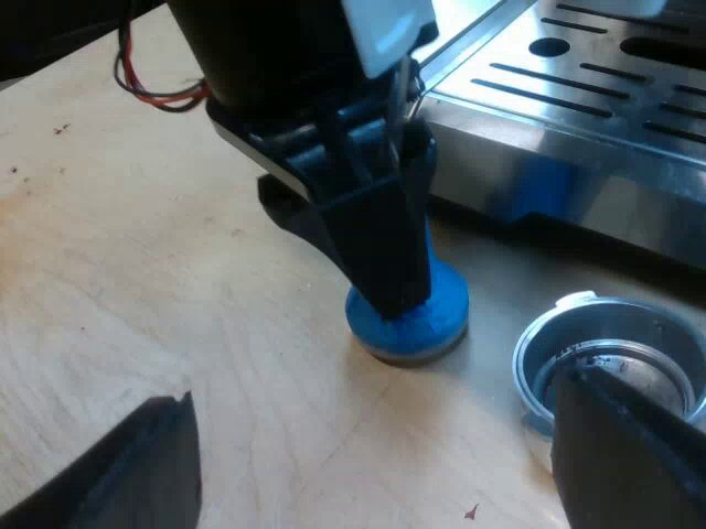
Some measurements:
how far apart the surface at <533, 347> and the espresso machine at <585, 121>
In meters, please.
0.103

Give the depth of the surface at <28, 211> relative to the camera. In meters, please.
0.394

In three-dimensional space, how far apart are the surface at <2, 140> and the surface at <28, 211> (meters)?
0.099

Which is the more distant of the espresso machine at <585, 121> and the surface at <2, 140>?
surface at <2, 140>

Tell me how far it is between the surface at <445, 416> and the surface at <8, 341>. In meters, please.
0.209

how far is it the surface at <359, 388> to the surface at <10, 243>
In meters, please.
0.229

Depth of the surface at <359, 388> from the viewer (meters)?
0.267

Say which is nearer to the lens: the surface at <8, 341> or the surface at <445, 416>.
surface at <445, 416>

